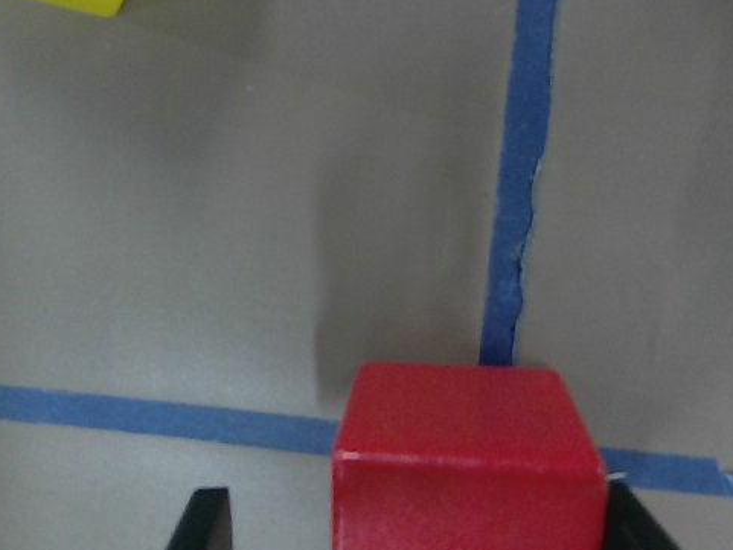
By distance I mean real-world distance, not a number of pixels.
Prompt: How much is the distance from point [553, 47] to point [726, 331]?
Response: 77 mm.

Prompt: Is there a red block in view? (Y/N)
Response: Y.

